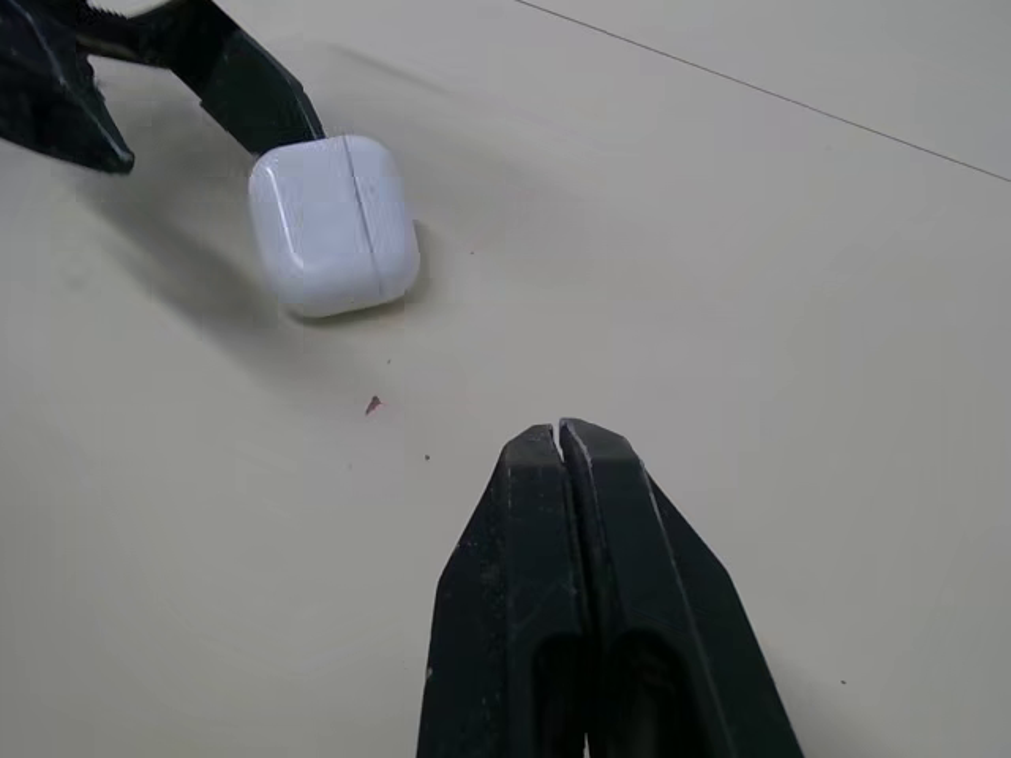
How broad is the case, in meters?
0.046 meters
